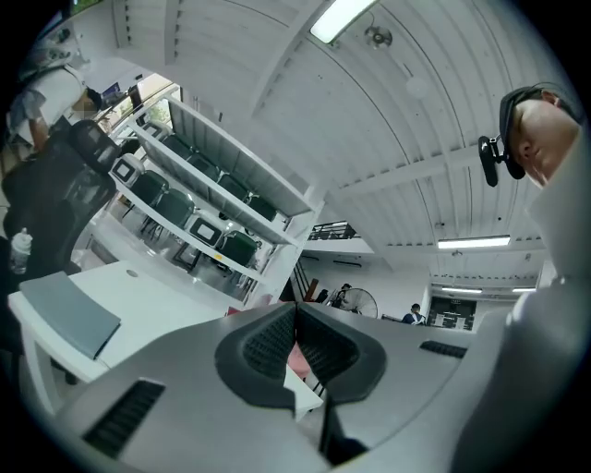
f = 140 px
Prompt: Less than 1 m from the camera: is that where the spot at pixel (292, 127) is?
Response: No.

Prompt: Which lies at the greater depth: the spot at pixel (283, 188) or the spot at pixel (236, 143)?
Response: That's the spot at pixel (283, 188).

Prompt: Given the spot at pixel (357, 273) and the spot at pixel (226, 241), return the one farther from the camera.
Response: That would be the spot at pixel (357, 273).

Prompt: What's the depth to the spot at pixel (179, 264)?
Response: 2.83 m or so.

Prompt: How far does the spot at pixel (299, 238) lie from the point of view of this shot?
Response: It's 1.56 m away.

